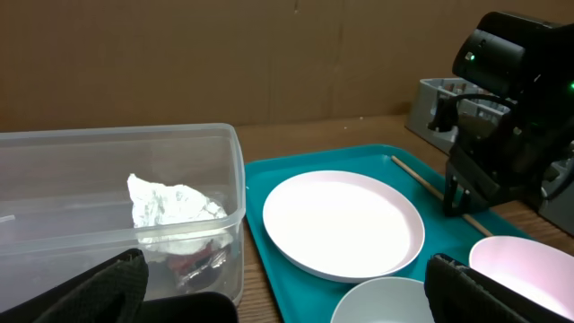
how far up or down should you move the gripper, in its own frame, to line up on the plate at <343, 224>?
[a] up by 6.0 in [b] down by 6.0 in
b
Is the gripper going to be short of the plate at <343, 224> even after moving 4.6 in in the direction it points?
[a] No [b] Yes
b
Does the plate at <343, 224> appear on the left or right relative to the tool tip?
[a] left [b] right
b
